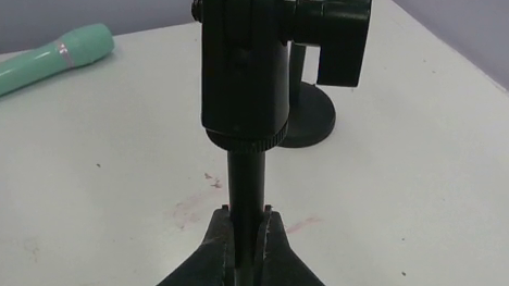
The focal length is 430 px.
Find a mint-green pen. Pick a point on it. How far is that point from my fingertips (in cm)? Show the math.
Where the fingertips would meet: at (251, 223), depth: about 14.9 cm
Mint-green pen: at (82, 47), depth: about 53.6 cm
Forward = object depth - fingertip depth = 53.6 - 14.9 = 38.7 cm
Right of the fingertips: about -23.1 cm
Down from the fingertips: about -17.0 cm
Straight-line distance = sqrt(forward^2 + right^2 + down^2) = sqrt(38.7^2 + (-23.1)^2 + (-17.0)^2) = 48.2 cm
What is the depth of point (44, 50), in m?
0.519
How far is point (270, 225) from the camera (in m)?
0.128
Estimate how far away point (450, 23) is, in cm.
65.4
